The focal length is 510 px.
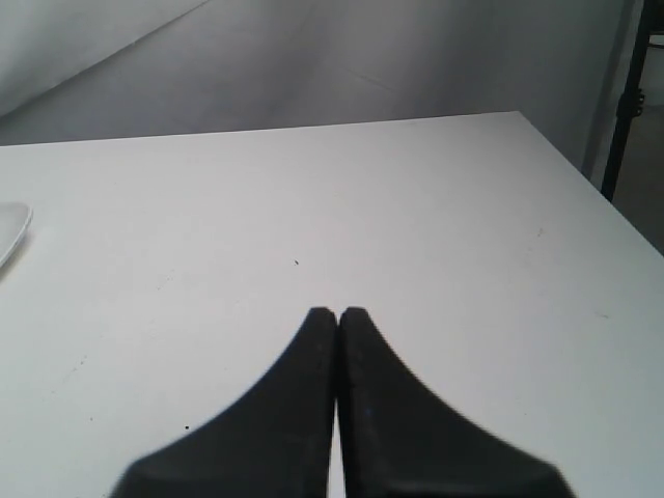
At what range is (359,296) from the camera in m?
0.401

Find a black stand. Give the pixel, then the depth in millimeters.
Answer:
[623,104], 858 millimeters

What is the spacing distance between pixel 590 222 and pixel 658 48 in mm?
634

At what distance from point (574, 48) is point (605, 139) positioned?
0.173m

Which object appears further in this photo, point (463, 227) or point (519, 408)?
point (463, 227)

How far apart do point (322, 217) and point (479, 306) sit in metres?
0.179

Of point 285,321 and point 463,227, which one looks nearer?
point 285,321

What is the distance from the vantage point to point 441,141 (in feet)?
2.075

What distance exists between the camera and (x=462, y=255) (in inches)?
17.29

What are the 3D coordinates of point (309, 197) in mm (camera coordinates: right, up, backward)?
(-22, 32, -531)

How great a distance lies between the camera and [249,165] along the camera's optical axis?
1.958 feet

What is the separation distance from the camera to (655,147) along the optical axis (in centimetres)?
102.1

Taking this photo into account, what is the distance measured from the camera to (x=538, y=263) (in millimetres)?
427

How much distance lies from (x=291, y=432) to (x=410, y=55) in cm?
89.2

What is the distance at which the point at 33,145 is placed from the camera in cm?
66.3

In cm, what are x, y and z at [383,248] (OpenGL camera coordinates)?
(4.7, -1.8, -45.2)

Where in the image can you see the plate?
(11,231)

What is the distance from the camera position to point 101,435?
12.07 inches
